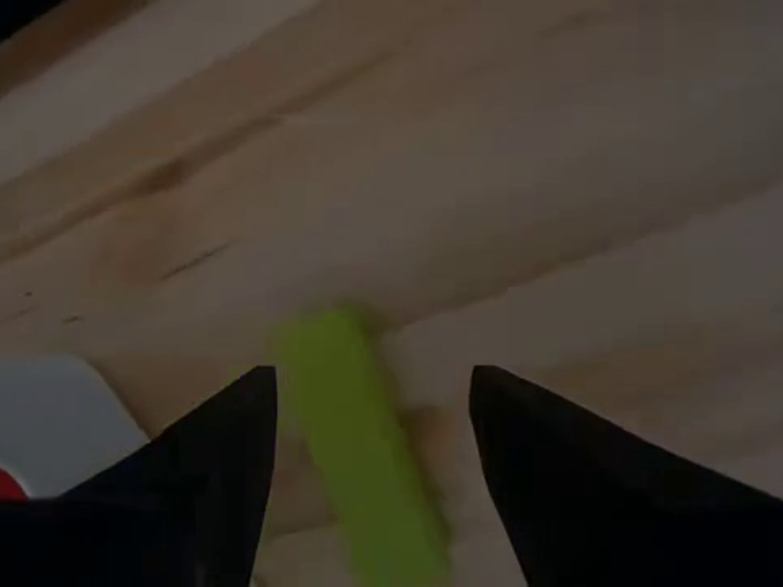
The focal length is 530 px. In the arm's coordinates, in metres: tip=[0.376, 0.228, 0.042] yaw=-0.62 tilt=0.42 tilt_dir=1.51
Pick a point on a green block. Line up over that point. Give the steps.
Green block: pixel (333, 374)
Where the gripper would land: (396, 368)
Error right in the image: about -0.016 m
Error up in the image: about -0.002 m
Image right, in the arm's axes = (cos(yaw), sin(yaw)) = (cos(-0.62), sin(-0.62)) = (0.814, -0.581)
Image up, in the arm's axes = (-sin(yaw), cos(yaw)) = (0.581, 0.814)
Move = error right * image right + error up * image up = -0.016 * (0.814, -0.581) + (-0.002) * (0.581, 0.814) = (-0.014, 0.008) m
Target = tip + move = (0.376, 0.228) + (-0.014, 0.008) = (0.362, 0.236) m
Length of the move = sqrt((-0.014)^2 + 0.008^2) = 0.016 m
Lined up before the move (within 0.02 m)? 0.016 < 0.02, so yes
